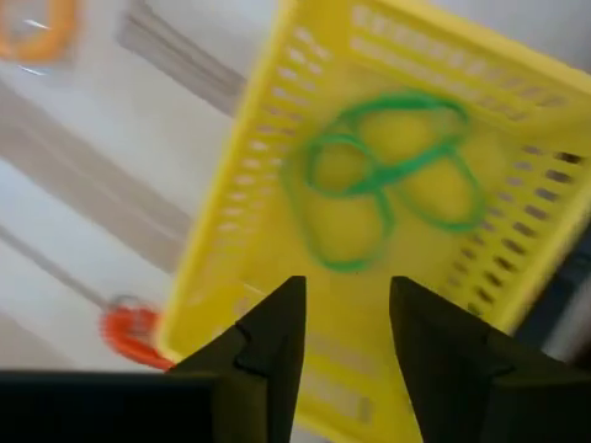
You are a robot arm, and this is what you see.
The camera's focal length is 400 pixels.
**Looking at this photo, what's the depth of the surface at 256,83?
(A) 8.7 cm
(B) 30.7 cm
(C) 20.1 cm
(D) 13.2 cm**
(D) 13.2 cm

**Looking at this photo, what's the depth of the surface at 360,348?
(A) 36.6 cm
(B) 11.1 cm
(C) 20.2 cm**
(C) 20.2 cm

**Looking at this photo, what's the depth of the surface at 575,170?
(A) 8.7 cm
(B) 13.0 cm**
(B) 13.0 cm

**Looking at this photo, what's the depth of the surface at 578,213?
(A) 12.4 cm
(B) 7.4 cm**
(A) 12.4 cm

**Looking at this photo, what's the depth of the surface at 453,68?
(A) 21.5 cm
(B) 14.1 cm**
(B) 14.1 cm

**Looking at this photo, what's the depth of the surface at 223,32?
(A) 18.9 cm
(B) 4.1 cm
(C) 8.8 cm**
(A) 18.9 cm

